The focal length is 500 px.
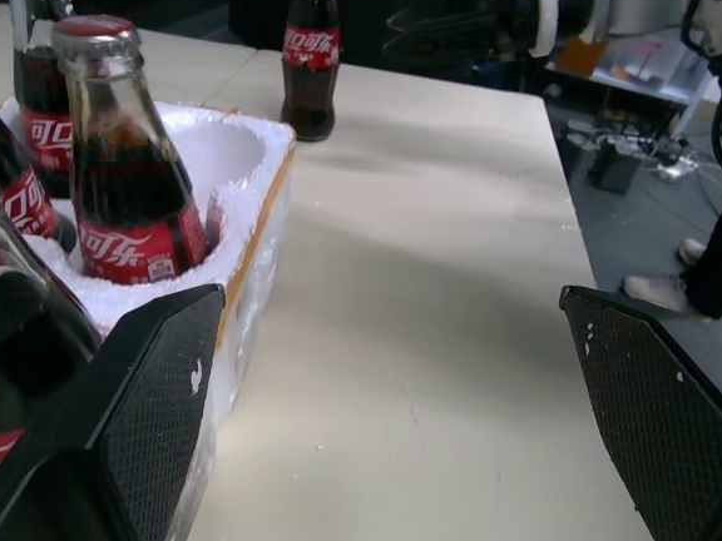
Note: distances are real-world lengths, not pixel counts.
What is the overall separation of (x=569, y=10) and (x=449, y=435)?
0.288 m

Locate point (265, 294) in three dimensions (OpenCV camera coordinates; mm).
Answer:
(-58, 15, 301)

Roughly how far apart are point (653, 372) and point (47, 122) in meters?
0.285

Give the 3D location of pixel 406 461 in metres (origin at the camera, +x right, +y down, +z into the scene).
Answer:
(0.023, 0.096, 0.251)

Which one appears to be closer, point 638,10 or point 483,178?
point 638,10

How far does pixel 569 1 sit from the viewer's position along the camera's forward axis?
1.092 ft

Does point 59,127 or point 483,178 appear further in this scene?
point 483,178

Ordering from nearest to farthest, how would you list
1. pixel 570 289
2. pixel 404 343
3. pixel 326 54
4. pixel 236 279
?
1. pixel 570 289
2. pixel 236 279
3. pixel 404 343
4. pixel 326 54

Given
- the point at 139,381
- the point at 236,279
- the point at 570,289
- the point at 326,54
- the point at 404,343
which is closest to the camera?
the point at 139,381

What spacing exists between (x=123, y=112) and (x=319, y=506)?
18.6 centimetres

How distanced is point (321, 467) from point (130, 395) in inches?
7.80

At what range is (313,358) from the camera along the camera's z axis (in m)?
0.291

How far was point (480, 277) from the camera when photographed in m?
0.368

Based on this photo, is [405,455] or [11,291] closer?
[11,291]

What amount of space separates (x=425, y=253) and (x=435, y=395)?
0.128 metres

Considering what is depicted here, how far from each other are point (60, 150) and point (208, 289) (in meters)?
0.215

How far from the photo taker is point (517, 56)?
1.149ft

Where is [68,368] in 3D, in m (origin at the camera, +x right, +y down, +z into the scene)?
(-0.082, 0.028, 0.137)

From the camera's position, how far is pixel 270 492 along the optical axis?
0.230 m

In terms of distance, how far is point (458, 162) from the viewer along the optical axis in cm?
50.5

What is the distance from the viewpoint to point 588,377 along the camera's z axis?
93 mm

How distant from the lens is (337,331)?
1.015 ft

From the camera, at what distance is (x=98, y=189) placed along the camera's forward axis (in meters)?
0.182
